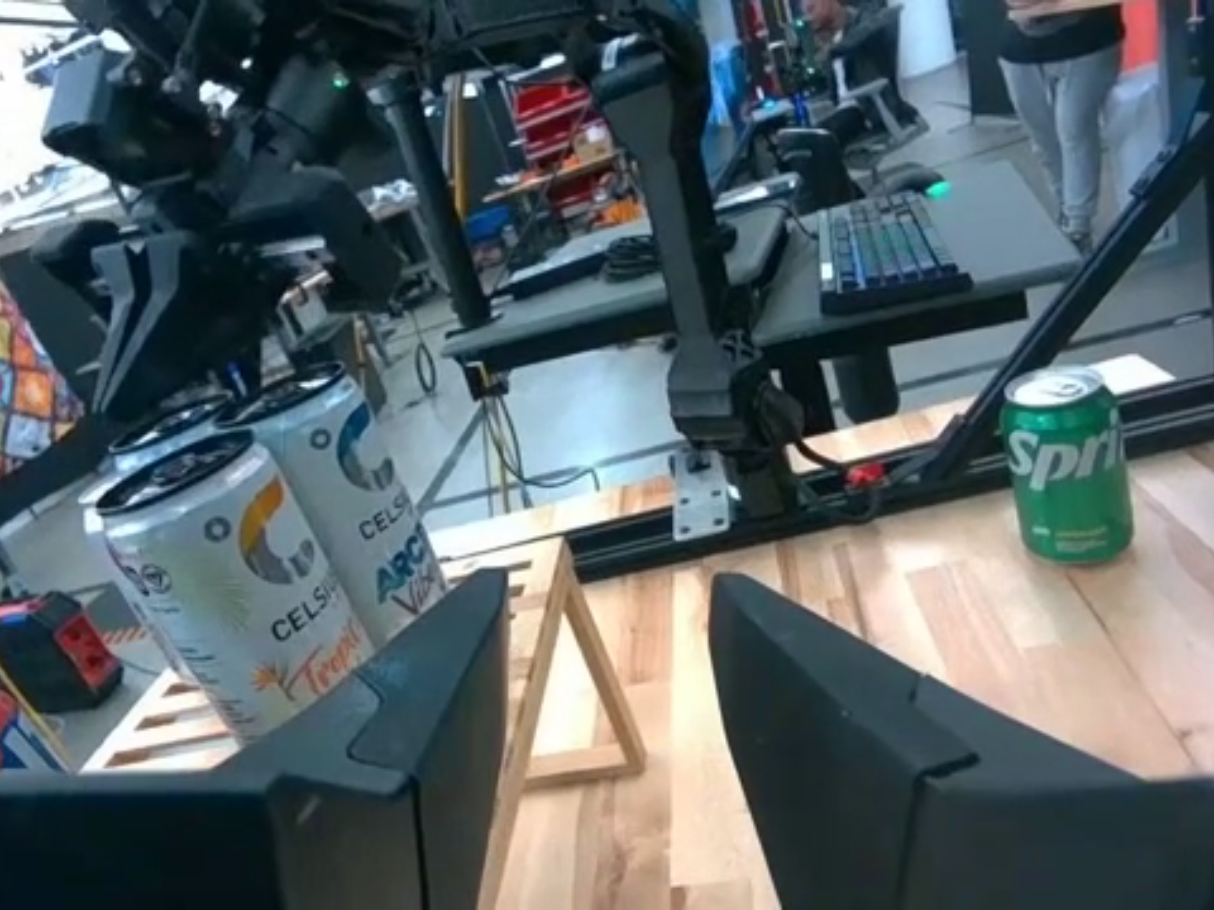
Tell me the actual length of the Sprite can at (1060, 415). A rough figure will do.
13cm
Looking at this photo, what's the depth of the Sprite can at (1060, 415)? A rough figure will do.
50cm
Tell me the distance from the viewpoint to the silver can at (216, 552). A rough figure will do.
25cm
